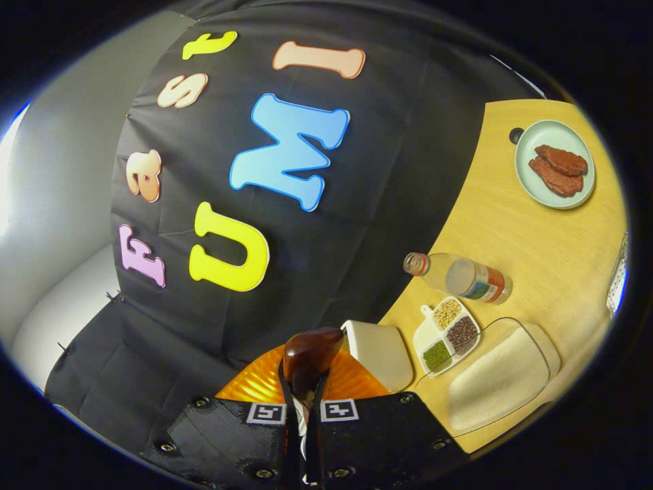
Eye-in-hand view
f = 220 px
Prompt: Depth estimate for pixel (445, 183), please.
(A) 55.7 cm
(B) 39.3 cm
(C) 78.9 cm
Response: A

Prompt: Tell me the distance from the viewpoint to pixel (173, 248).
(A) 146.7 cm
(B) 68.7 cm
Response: B

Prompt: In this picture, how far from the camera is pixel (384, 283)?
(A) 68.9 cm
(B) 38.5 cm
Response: A

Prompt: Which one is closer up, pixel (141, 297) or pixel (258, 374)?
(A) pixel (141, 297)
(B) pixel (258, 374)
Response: B

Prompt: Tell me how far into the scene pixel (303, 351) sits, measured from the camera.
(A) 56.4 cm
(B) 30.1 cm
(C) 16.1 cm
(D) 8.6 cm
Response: D

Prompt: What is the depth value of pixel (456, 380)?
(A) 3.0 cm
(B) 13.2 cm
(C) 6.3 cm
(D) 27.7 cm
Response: D

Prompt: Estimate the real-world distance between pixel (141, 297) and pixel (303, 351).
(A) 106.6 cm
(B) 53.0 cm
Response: A

